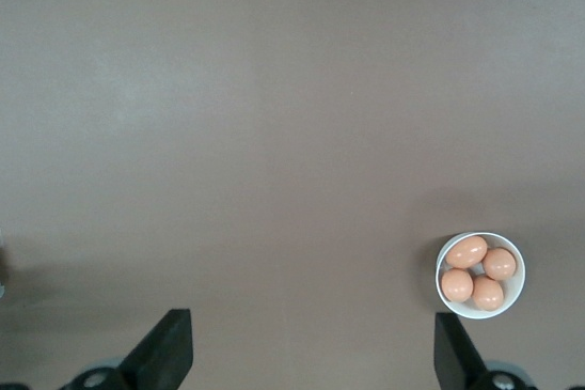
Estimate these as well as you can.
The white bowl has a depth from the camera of 55.0 cm.
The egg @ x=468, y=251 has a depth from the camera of 53.5 cm.
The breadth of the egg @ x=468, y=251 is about 3.4 cm.
